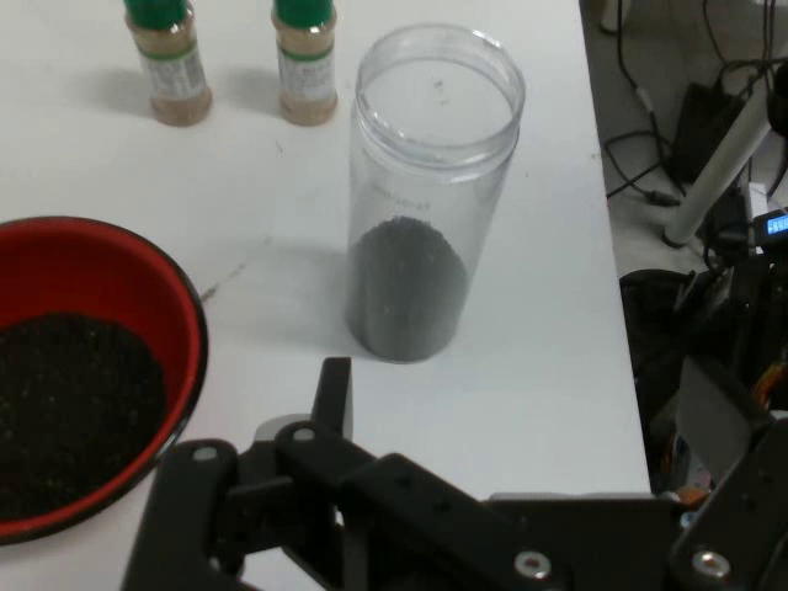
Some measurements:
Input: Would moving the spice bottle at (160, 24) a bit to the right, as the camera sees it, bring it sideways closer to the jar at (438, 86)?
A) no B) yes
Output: B
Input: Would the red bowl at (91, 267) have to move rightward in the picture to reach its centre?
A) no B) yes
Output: B
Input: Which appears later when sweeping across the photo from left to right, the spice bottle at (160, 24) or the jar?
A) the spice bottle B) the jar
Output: B
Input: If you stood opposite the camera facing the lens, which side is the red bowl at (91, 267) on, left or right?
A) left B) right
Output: B
